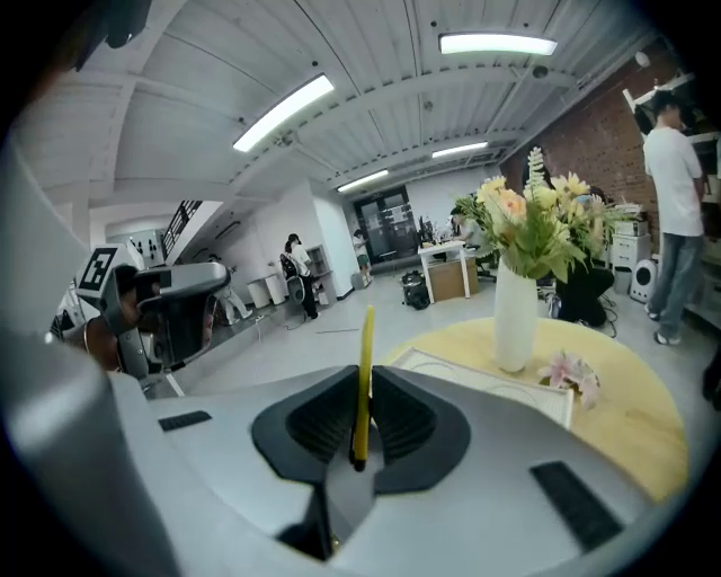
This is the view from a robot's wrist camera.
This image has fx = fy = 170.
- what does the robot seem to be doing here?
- handling a thin item near a table
- The spot at pixel (337,331) is how far from the camera in meters? Return JSON.
- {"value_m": 2.34}
- What's the depth to the spot at pixel (243,152) in meters? Return JSON.
- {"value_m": 1.80}
- Please compare the spot at pixel (269,241) and the spot at pixel (487,213) and say which is nearer to the camera. Return JSON.
- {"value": "spot at pixel (487,213)"}
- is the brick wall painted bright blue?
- no, the brick wall is a reddish brown.
- Depth to the spot at pixel (486,379), please. Give it in meters. Return JSON.
- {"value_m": 0.18}
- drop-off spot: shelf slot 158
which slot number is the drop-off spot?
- slot 158
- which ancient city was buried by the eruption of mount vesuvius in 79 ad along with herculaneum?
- it was pompeii.
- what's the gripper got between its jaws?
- a thin yellow stick-like object
